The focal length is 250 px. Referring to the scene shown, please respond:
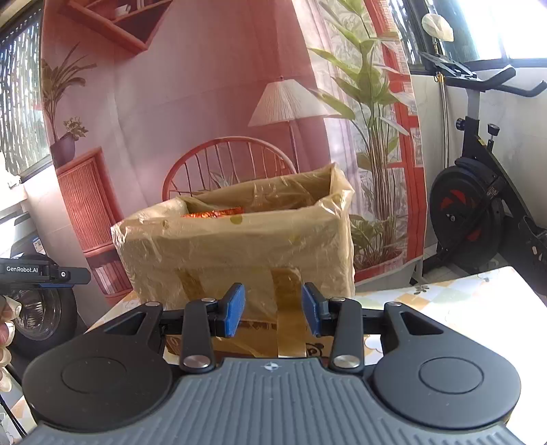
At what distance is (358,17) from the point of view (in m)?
0.608

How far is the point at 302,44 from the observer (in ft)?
2.013

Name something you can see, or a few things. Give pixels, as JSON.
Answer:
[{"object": "orange snack packet", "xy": [214, 213]}]

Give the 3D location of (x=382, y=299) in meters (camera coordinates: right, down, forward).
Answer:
(0.191, 0.128, 0.397)

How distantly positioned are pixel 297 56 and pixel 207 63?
0.846 feet

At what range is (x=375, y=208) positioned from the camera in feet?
2.727

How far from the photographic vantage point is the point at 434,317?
1.017ft

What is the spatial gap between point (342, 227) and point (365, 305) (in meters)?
0.244

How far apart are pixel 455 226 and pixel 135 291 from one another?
1.229m

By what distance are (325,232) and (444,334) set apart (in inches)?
6.08

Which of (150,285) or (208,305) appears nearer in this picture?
(208,305)

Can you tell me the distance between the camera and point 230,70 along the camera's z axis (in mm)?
605

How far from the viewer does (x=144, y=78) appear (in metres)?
0.561

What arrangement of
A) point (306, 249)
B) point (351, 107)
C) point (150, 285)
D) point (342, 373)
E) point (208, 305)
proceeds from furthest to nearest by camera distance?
point (351, 107) > point (150, 285) > point (306, 249) > point (208, 305) > point (342, 373)

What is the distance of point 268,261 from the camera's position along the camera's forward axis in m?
0.234

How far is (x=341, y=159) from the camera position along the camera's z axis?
0.752 meters

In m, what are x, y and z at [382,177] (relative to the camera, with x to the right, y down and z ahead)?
(0.376, -0.162, 0.798)
